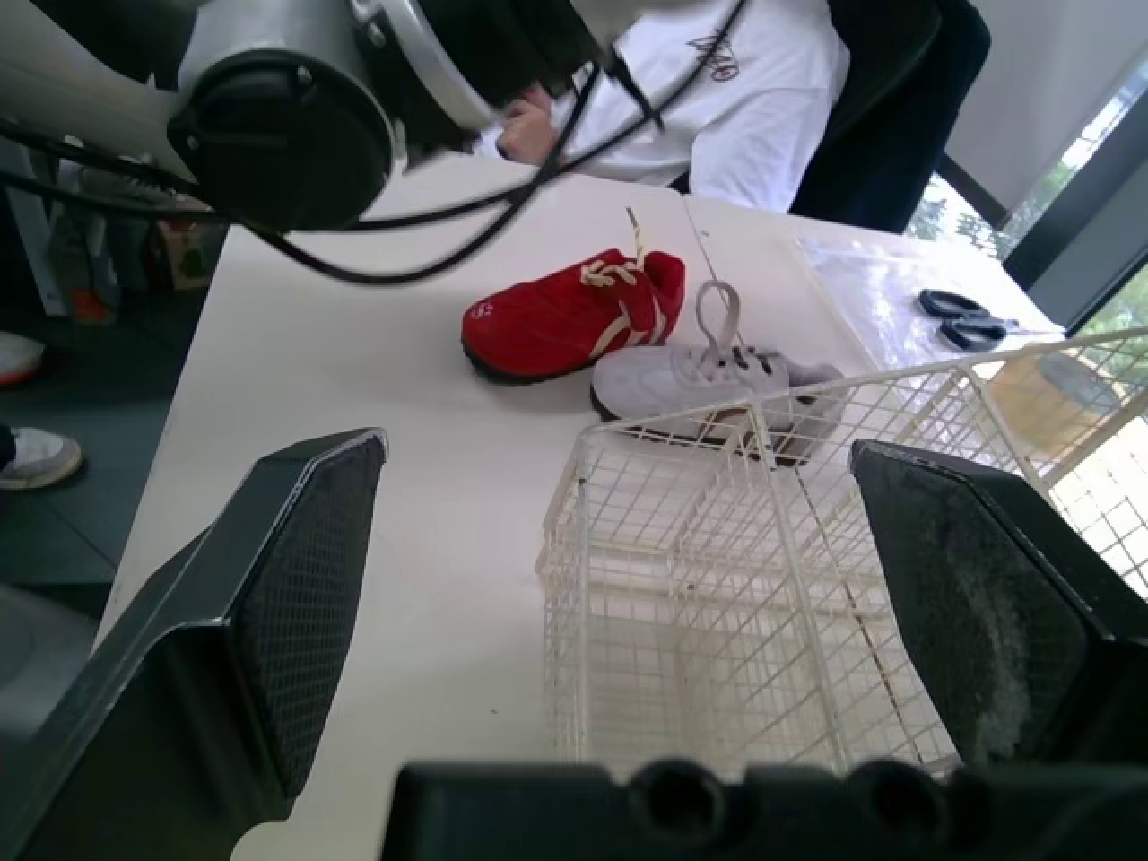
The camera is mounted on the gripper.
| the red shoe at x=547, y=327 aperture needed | 0.062 m |
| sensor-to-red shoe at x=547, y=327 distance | 0.418 m |
